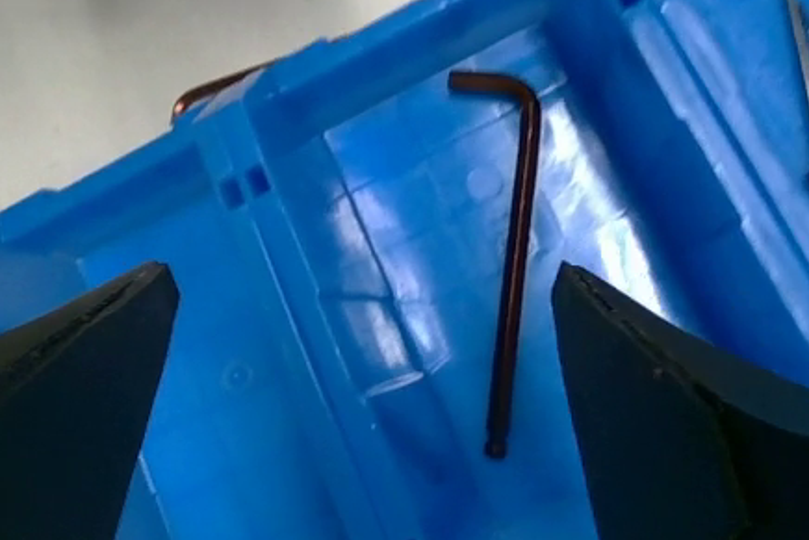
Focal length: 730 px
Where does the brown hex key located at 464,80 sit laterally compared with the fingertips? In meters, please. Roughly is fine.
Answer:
0.04 to the right
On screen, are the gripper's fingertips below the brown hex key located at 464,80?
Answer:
yes
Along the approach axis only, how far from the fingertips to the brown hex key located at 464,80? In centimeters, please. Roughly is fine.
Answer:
19
